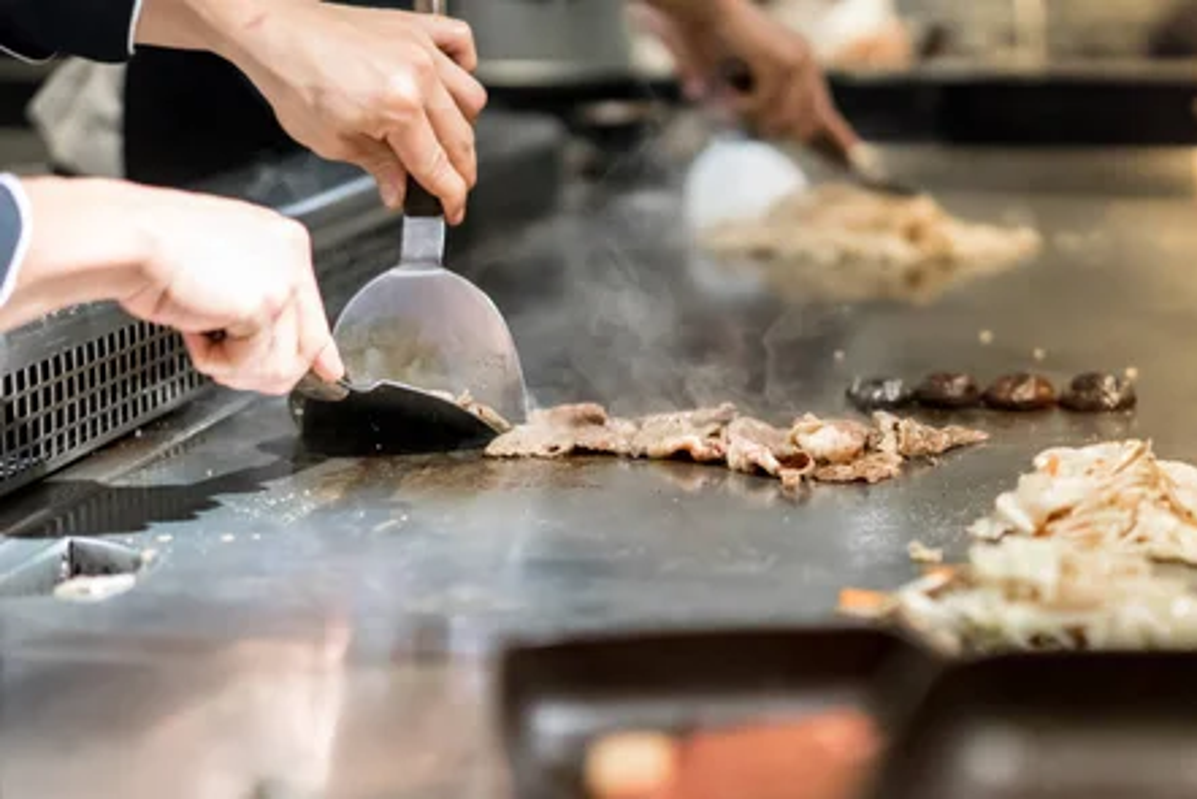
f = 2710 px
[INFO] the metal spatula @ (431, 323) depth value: 1.54 meters
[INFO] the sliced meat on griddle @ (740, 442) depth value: 1.48 meters
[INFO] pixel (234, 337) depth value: 1.27 meters
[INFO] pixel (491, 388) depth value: 1.55 meters
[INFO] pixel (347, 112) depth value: 1.43 meters
